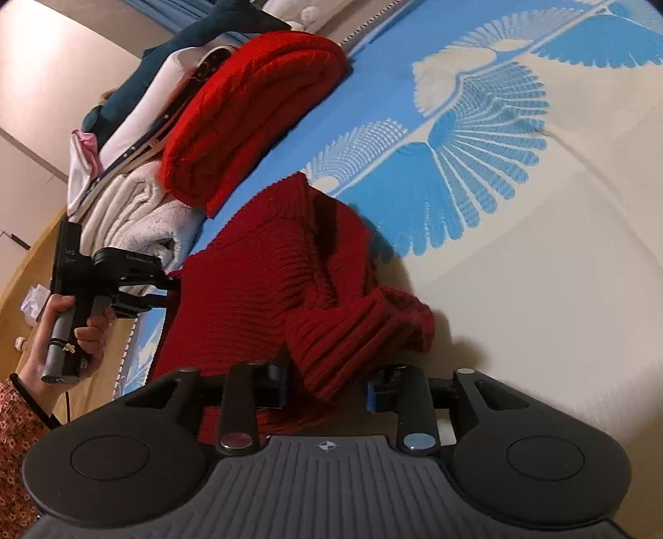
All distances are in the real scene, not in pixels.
**Could you work out the distance between point <315, 120> and point <482, 391>?**
~64.0 cm

**Does point <497, 86> lie farther from the camera than point <254, 95>?**
No.

**How far back from the lens is point <568, 447>?**
4.4 cm from the camera.

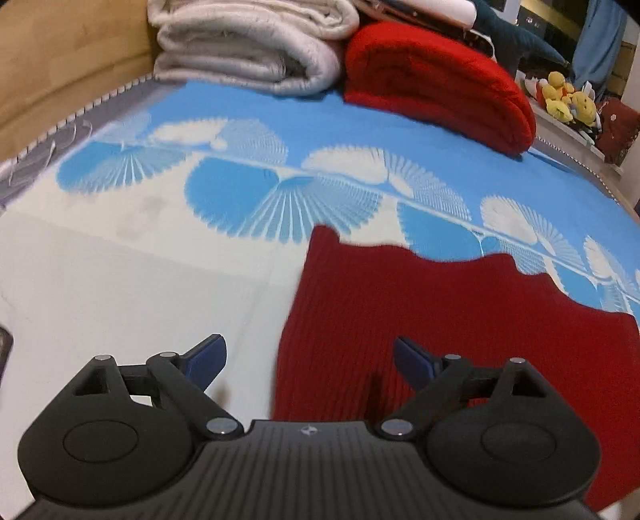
**Could you work out the distance between point <135, 64> and point <153, 444>?**
~102.5 cm

**Does point <388, 287> lie farther from the camera than point <396, 121>?**
No.

**How far back from the lens is point <153, 444>?**
4.8 cm from the camera.

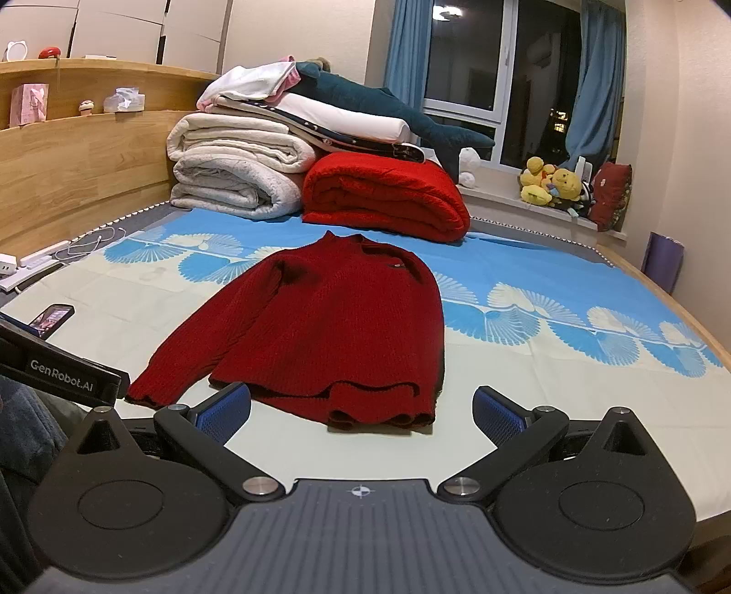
**Could you work out the distance between point <587, 164> and point <580, 203>?**
~47.6 cm

**Does point <587, 164> lie farther from the camera than point <529, 274>?**
Yes.

**How far back from the lens is point <112, 168>?**
92.2 cm from the camera.

